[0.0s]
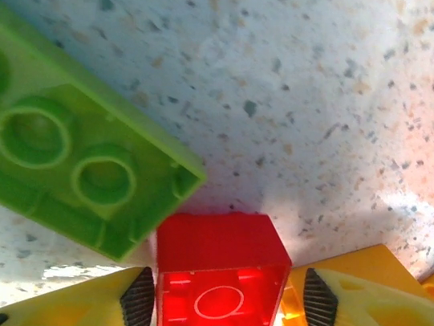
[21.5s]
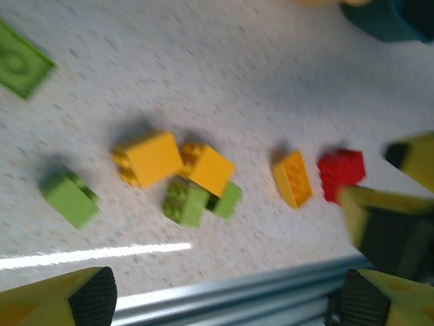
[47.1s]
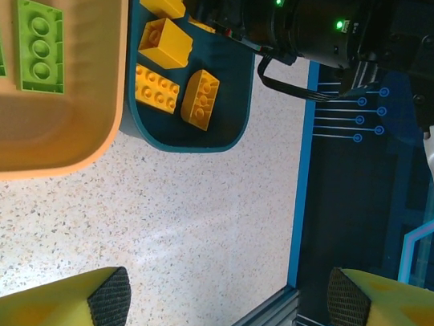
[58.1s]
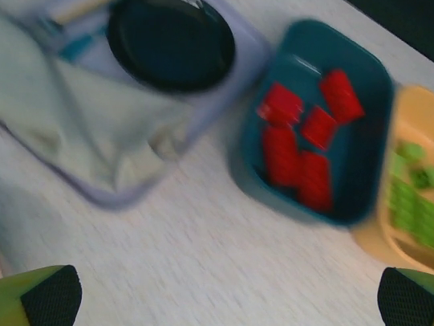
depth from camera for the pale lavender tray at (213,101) It's about 14.4 inches away.
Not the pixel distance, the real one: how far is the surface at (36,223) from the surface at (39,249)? About 0.9 inches apart.
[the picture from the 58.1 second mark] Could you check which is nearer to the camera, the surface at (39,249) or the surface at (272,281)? The surface at (39,249).
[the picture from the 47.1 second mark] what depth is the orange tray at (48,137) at It's roughly 10.0 inches from the lens.
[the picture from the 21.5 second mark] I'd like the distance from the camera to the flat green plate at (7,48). 7.6 inches from the camera.
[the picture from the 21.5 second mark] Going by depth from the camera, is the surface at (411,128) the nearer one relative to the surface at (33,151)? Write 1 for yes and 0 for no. 0
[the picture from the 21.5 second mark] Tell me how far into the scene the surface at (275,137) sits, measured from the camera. 13.6 inches.
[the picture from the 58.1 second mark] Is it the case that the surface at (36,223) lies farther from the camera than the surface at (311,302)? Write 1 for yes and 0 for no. 0
